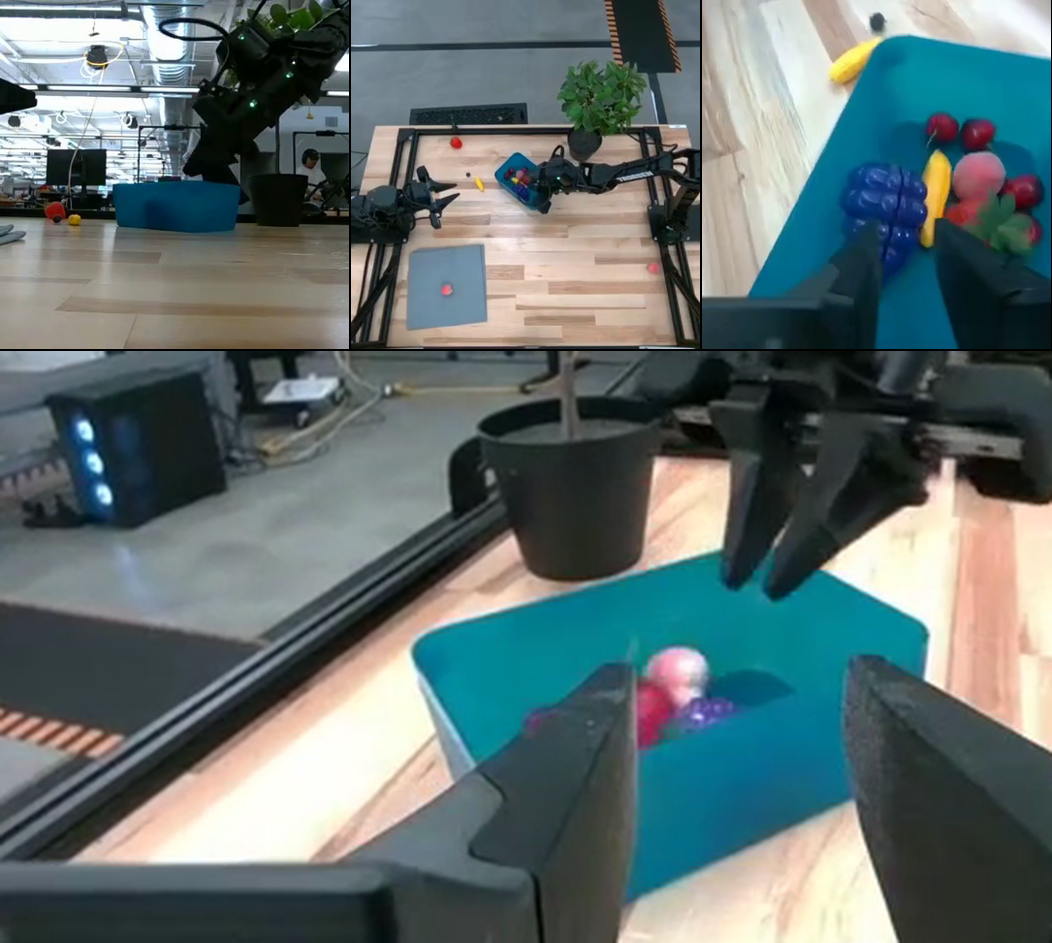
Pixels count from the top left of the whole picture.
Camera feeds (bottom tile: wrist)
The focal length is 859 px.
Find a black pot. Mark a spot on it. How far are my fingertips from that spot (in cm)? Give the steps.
Where the fingertips would meet: at (735, 697), depth ≈ 11.0 cm
Black pot: at (571, 489), depth ≈ 53.3 cm
Ahead = object depth - fingertip depth = 53.3 - 11.0 = 42.3 cm
Right of the fingertips ≈ -6.2 cm
Down from the fingertips ≈ -5.5 cm
Distance = √(ahead² + right² + down²) = √(42.3² + (-6.2)² + (-5.5)²) = 43.1 cm
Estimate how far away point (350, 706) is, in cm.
44.0
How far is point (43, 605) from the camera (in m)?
2.60
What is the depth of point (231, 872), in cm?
3.6
